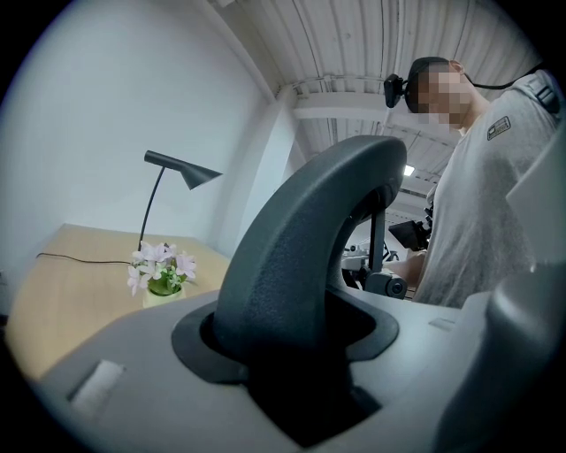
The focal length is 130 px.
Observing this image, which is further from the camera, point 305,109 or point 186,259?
point 305,109

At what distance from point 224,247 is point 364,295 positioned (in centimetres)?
139.5

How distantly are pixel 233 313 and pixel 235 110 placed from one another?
155.8 cm

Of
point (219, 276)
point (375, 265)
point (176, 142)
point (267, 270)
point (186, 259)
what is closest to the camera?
point (267, 270)

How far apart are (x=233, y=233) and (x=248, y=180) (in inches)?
21.73

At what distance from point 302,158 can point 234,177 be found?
70.60 inches

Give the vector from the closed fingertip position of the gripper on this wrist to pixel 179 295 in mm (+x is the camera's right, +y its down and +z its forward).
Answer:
(-300, 146, 174)

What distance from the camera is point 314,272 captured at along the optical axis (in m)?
0.070

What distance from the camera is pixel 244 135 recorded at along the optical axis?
1236mm

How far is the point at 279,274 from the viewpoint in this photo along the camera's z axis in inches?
2.68

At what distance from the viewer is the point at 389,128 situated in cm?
147.4

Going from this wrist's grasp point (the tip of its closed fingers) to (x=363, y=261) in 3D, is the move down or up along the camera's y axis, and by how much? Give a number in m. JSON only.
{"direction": "down", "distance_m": 0.033}

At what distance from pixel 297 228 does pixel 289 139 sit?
194.0 cm

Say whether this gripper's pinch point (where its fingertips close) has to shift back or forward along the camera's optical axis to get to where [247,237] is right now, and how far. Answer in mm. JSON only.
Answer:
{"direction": "back", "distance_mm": 32}

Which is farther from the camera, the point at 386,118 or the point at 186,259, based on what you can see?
the point at 386,118

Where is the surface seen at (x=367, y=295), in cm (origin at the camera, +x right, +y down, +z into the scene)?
(5.8, 5.1, 7.8)

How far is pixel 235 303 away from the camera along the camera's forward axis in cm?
6.5

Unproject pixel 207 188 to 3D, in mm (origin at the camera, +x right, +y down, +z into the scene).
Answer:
(-683, -306, 1056)

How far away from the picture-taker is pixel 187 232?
976 mm

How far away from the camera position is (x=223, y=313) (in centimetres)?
6.6

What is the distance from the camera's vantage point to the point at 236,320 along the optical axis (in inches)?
2.53

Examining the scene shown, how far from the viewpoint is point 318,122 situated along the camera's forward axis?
194.7 cm

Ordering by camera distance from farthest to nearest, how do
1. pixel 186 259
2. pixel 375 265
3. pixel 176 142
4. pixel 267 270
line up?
pixel 176 142 → pixel 186 259 → pixel 375 265 → pixel 267 270

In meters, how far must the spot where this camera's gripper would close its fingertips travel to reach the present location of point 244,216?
1.220

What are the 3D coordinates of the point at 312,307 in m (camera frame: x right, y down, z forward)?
(0.017, 0.054, 0.075)

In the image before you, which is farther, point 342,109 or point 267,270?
point 342,109

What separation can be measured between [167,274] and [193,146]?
3.367 ft
